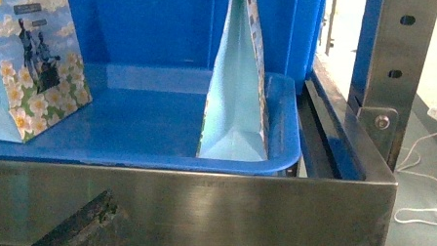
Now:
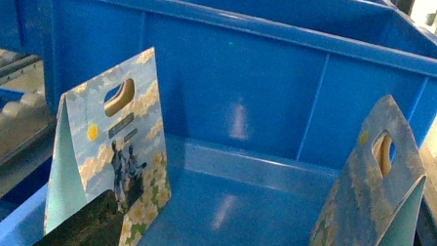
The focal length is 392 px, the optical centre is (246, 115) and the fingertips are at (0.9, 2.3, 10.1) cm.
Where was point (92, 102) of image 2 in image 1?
out of view
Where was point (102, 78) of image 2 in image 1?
out of view
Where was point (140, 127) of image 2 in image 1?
[50, 21]
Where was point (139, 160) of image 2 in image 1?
[52, 51]
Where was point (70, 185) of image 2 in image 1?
out of view
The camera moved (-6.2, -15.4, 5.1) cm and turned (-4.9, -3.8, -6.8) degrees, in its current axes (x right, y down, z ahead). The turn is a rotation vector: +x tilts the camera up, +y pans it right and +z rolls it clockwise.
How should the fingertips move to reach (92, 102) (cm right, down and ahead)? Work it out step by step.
Same point in image 1: out of view, so can't triangulate
Depth by eye ≈ 25.7 cm
Right of the camera = (x − centre x) × depth / focal length = (92 − 246) × 25.7 / 392 = -10.1 cm
Down from the camera = (y − centre y) × depth / focal length = (102 − 115) × 25.7 / 392 = -0.9 cm
From the fingertips = (right, down, depth) − fingertips = (-10.1, -0.9, 25.7) − (0.9, 2.3, 10.1) = (-11.0, -3.2, 15.6) cm
Would the fingertips close on that exact spot? no
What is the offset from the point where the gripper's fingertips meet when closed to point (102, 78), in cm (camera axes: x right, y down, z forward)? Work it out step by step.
Same point in image 1: out of view, so can't triangulate
Depth by eye ≈ 26.6 cm
Right of the camera = (x − centre x) × depth / focal length = (102 − 246) × 26.6 / 392 = -9.8 cm
Down from the camera = (y − centre y) × depth / focal length = (78 − 115) × 26.6 / 392 = -2.5 cm
From the fingertips = (right, down, depth) − fingertips = (-9.8, -2.5, 26.6) − (0.9, 2.3, 10.1) = (-10.7, -4.8, 16.5) cm
Would the fingertips close on that exact spot? no
